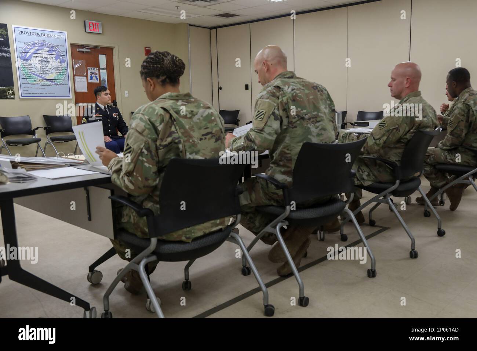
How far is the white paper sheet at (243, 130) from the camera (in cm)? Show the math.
Endpoints: (232, 133), (252, 125)
Physical size ≈ 13.1 cm
Apparent size = sqrt((252 - 232)^2 + (133 - 125)^2) = 22 px
Focal length ≈ 410 px
Distance from the camera = focal length * physical size / apparent size = 410 * 13.1 / 22 = 244.1 cm
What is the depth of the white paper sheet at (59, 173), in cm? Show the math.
Endpoints: (28, 172), (98, 173)
Physical size ≈ 31.0 cm
Apparent size = sqrt((98 - 28)^2 + (173 - 172)^2) = 70 px
Distance from the camera = focal length * physical size / apparent size = 410 * 31.0 / 70 = 181.6 cm
